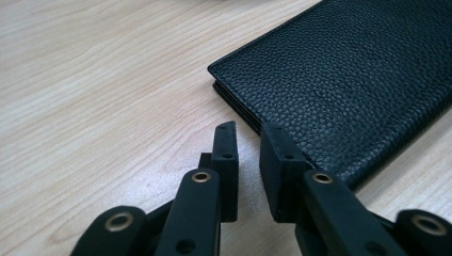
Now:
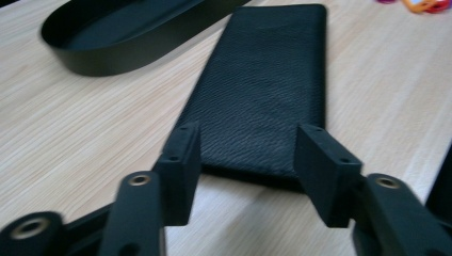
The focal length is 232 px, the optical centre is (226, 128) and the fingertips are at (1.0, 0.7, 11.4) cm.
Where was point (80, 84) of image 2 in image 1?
[188, 4]
